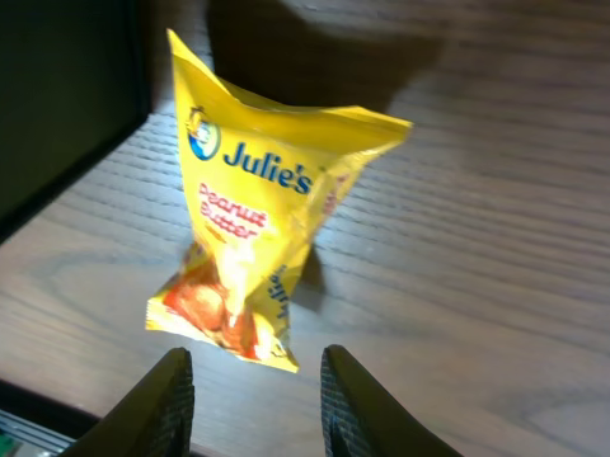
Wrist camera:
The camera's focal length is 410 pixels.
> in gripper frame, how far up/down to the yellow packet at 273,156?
up by 44 mm
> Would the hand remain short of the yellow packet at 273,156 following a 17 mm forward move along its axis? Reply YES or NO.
YES
